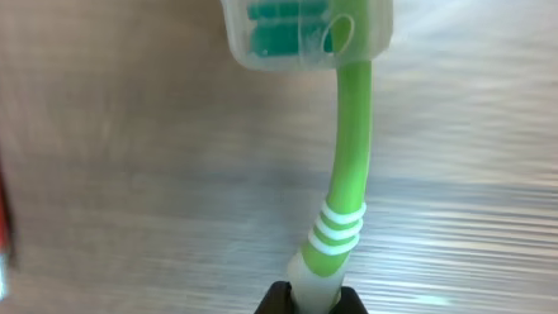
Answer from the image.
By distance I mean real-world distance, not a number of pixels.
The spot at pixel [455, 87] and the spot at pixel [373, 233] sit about 6.4 cm from each other.
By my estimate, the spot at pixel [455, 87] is 13.3 cm from the camera.
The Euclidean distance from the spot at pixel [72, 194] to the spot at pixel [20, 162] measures 2.2 cm.
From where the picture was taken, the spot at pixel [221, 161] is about 15.4 cm away.
